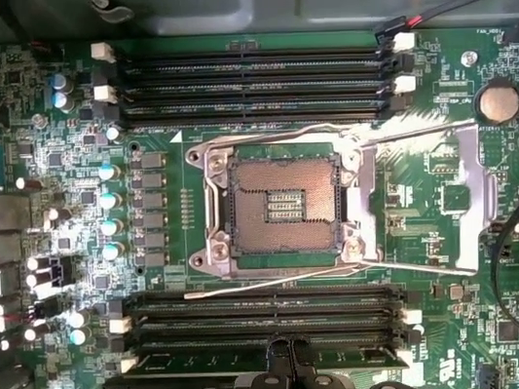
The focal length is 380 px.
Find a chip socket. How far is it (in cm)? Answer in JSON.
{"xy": [284, 200], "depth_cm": 20.4}
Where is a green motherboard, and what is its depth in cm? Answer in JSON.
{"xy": [468, 345], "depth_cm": 21.0}
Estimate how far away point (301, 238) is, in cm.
20.5
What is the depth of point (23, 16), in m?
0.172
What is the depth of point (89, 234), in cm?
20.8
